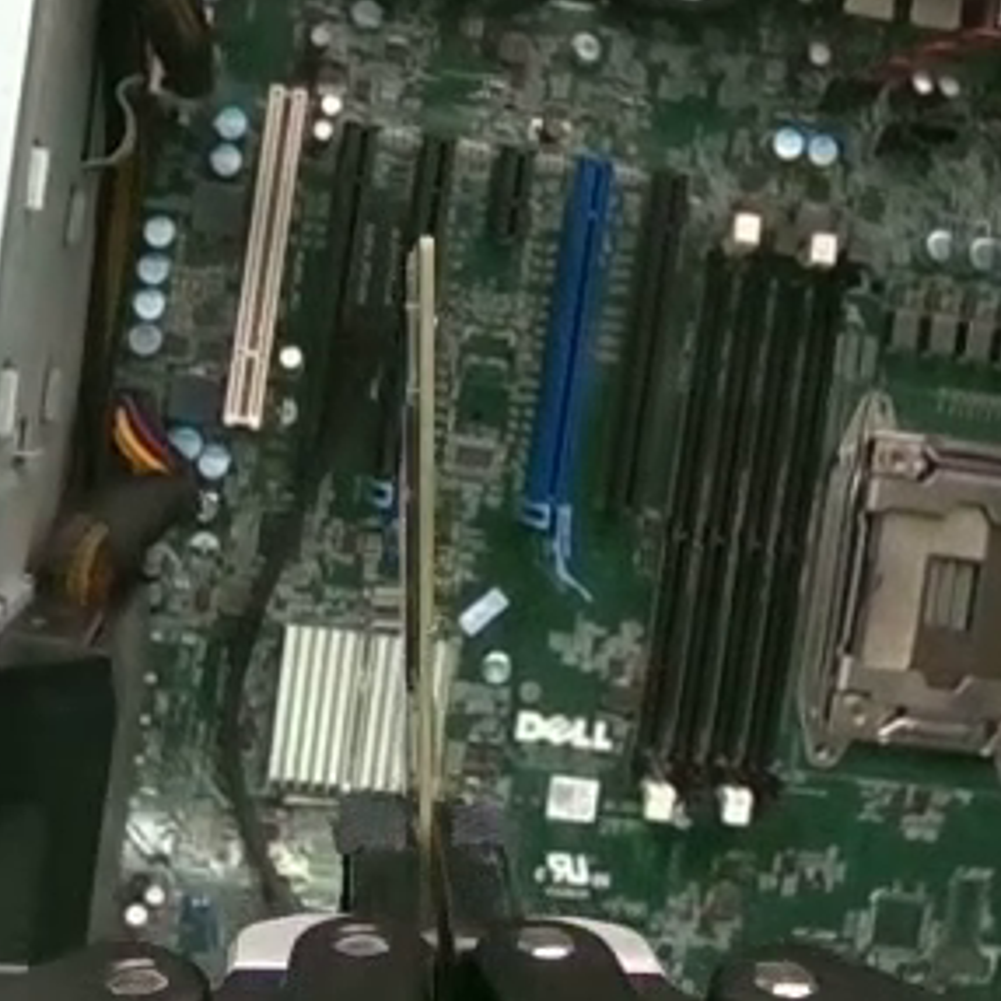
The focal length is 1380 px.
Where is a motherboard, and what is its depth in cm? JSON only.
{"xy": [806, 267], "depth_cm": 36.2}
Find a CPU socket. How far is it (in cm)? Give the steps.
Pixel: (946, 607)
Opposite edges: (931, 748), (965, 442)
Apparent size = √((965 - 931)² + (748 - 442)²) = 308 px
True size ≈ 8.3 cm
Depth = focal length · true size / apparent size = 1380 · 8.3 / 308 = 37.2 cm
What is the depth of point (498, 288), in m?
0.363
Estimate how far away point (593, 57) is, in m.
0.361
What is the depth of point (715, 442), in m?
0.366
